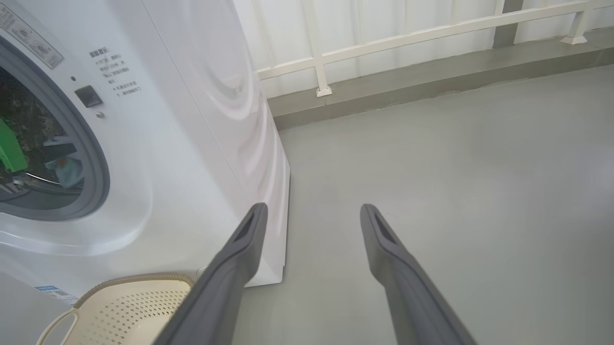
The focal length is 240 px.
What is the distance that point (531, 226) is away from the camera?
1.649ft

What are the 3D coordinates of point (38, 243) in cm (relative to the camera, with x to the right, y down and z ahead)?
(-51.4, 10.3, 43.3)

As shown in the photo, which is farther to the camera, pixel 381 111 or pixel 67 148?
pixel 381 111

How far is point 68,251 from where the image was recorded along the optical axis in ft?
1.440

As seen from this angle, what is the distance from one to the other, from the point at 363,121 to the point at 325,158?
29.3cm

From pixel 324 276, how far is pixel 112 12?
0.537 m

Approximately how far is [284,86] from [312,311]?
3.646 feet

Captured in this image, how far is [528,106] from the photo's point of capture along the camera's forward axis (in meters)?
0.833

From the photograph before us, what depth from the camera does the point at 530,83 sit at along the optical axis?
947 mm

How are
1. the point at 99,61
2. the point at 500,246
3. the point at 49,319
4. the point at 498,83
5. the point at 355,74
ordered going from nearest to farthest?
the point at 99,61
the point at 500,246
the point at 49,319
the point at 498,83
the point at 355,74

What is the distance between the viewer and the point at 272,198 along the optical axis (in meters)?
0.571

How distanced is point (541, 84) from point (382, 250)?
1.350m

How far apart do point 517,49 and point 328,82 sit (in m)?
0.920

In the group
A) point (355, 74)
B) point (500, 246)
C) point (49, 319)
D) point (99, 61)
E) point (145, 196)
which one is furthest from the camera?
point (355, 74)

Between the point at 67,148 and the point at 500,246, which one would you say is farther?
the point at 500,246

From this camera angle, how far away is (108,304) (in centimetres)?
49.9

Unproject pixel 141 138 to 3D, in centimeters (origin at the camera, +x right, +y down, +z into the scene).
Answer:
(-19.4, -6.3, 27.8)

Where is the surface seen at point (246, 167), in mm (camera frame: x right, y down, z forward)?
(-109, -44, 442)

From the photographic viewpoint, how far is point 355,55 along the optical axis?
1.090m

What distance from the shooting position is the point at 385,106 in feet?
3.537

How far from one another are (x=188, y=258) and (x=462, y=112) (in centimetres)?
105.0

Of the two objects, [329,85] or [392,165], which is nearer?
[392,165]

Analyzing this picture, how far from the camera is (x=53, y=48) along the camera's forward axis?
0.749 ft
